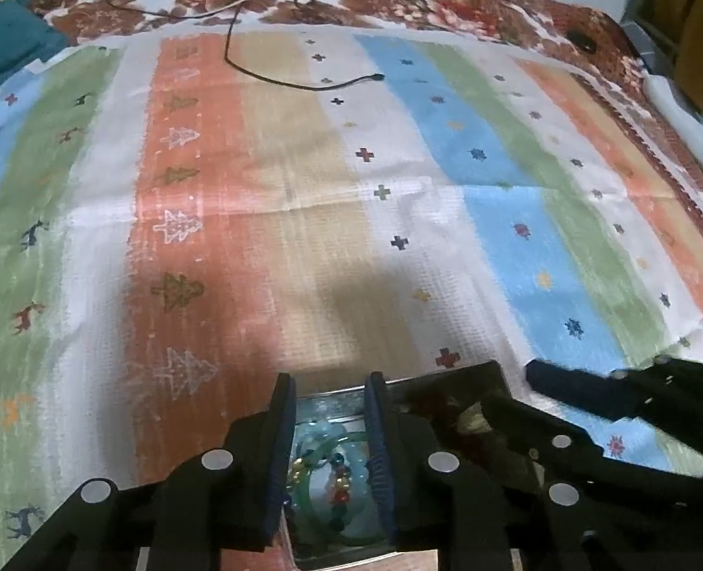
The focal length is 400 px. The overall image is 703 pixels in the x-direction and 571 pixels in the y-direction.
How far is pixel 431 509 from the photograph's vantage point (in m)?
0.070

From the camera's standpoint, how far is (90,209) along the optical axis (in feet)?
0.983

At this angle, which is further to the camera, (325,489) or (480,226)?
(480,226)

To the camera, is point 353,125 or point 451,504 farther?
point 353,125

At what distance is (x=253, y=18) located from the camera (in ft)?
1.868

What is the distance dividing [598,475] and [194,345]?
24.6 centimetres

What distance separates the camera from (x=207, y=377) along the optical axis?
247mm

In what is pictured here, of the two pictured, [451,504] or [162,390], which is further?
[162,390]

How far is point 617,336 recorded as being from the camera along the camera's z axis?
33.6 cm

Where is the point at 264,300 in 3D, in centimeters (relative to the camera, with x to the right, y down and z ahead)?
(-6.5, 1.1, 29.2)

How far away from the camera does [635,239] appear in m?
0.432

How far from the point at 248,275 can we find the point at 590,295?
330 mm

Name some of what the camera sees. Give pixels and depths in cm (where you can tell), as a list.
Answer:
- green bangle [316, 485]
- striped cloth [257, 173]: 36.2 cm
- black cable [270, 80]

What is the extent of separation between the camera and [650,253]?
0.424 metres

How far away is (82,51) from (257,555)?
0.697m

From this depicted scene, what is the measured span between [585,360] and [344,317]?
22.1 cm

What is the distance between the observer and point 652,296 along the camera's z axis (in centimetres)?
37.9

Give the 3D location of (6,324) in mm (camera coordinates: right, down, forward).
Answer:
(-276, 31, 231)
